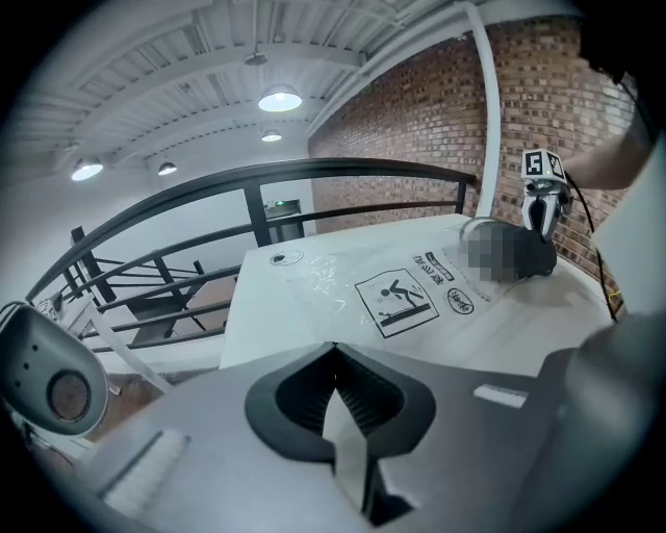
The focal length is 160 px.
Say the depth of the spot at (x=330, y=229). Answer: Approximately 15.6 ft.
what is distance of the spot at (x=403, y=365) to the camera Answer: It's about 0.2 ft away.
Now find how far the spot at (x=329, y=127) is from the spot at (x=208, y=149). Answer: It comes to 12.5 ft.
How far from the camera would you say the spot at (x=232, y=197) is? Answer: Roughly 14.1 ft.
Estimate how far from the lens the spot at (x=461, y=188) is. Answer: Its depth is about 3.0 ft.
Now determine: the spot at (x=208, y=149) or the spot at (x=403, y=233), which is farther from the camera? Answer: Farther: the spot at (x=208, y=149)
